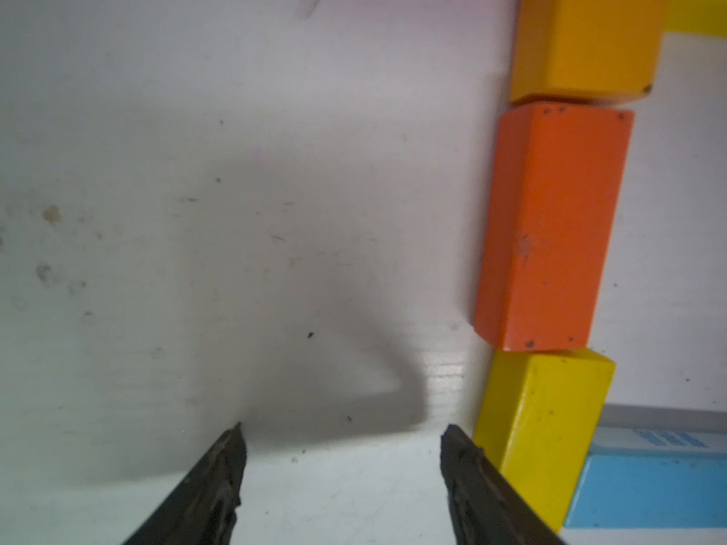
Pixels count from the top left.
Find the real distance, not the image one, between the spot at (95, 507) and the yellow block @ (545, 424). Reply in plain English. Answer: The segment joining the spot at (95, 507) and the yellow block @ (545, 424) has a length of 135 mm.
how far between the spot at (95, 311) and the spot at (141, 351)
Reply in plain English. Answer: As the crow flies, the spot at (95, 311) to the spot at (141, 351) is 15 mm.
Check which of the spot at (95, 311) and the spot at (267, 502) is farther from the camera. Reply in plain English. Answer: Of the spot at (95, 311) and the spot at (267, 502), the one with the larger depth is the spot at (267, 502).
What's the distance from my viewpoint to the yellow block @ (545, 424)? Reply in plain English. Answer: From the lens, the yellow block @ (545, 424) is about 92 mm away.
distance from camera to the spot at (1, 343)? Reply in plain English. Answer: The spot at (1, 343) has a depth from the camera of 72 mm.
